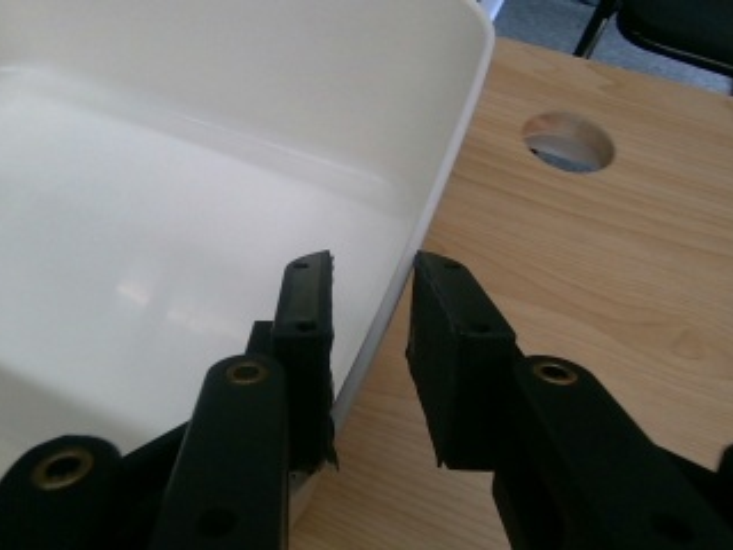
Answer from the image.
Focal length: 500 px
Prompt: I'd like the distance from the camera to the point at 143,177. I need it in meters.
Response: 0.233 m.

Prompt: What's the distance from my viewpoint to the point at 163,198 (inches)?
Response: 9.0 in.

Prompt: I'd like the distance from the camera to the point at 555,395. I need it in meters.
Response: 0.070 m.

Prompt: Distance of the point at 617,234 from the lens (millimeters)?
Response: 242 mm.

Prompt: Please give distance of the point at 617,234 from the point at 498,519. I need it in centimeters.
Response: 14.4 cm.

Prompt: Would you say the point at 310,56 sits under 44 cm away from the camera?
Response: Yes.

